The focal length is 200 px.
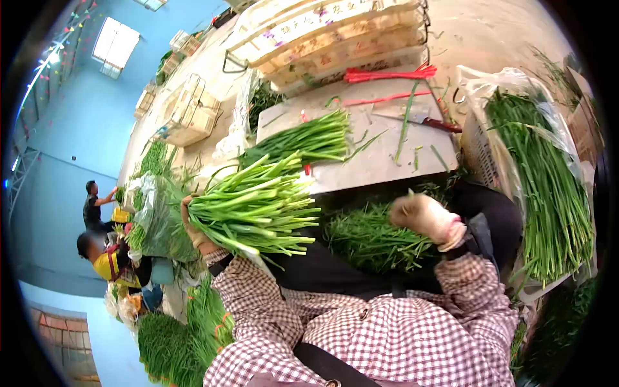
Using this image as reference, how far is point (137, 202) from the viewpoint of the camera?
194.7cm

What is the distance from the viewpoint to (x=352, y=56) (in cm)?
56.8

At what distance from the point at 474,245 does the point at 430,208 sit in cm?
10.4

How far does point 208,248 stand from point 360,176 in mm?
424

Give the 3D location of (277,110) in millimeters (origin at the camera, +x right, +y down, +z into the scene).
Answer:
(-127, -366, 758)

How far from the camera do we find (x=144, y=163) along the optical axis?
6.875 ft

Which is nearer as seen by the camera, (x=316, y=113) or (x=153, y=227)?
(x=316, y=113)

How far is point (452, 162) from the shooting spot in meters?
0.42

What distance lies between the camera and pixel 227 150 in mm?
877

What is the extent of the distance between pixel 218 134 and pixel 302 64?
1.21 meters

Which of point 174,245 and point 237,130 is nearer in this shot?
point 237,130

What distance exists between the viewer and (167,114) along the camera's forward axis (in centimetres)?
154.0

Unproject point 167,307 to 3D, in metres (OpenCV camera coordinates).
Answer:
(-1.492, 1.159, 1.468)

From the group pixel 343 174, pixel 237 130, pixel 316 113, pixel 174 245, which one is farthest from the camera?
pixel 174 245

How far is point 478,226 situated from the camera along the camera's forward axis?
216 millimetres

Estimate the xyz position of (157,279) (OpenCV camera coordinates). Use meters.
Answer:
(-1.636, 0.874, 1.545)

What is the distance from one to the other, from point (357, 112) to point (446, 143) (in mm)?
298

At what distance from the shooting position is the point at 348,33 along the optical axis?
468mm

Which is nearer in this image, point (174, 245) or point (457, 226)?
point (457, 226)

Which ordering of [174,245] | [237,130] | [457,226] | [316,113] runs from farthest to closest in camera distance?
[174,245]
[237,130]
[316,113]
[457,226]

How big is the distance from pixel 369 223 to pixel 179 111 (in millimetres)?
1511

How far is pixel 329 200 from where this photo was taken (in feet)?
2.41

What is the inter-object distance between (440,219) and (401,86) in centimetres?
50.2
